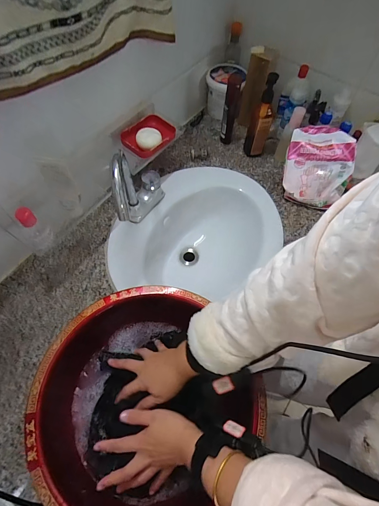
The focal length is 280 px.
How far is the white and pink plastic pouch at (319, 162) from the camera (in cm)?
77.3
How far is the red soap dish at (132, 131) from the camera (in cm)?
73.1
